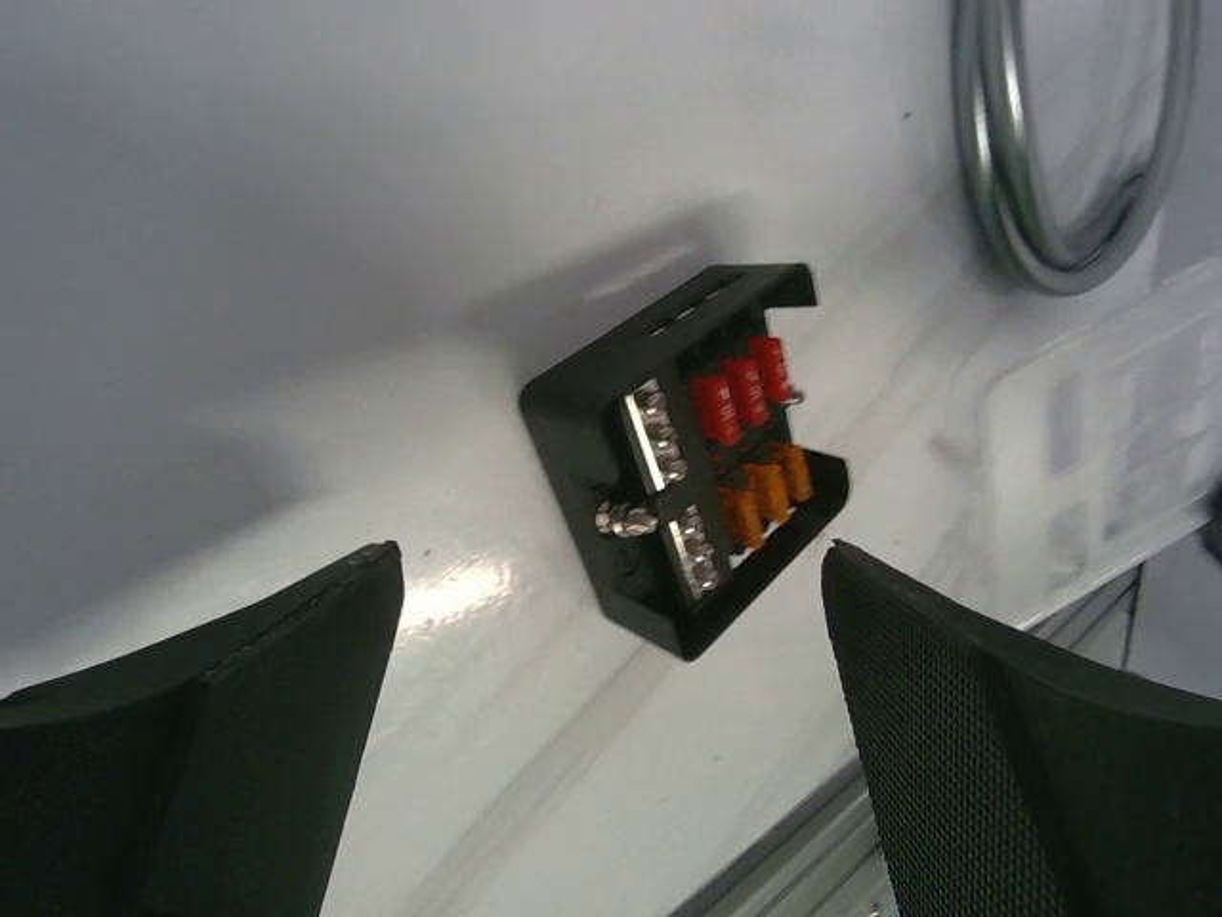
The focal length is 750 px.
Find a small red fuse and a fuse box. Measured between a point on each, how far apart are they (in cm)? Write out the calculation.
Small red fuse: at (715, 402), depth: about 19.9 cm
Fuse box: at (684, 486), depth: about 20.1 cm
Offset across the image: about 2.4 cm
Depth offset = 20.1 - 19.9 = 0.2 cm
Distance = sqrt(offset across the image^2 + depth offset^2) = sqrt(2.4^2 + 0.2^2) = 2.4 cm
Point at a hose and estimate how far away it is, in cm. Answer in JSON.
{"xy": [1054, 258], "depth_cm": 35.9}
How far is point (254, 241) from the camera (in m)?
0.148
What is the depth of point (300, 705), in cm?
10.9
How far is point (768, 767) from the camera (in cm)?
31.6
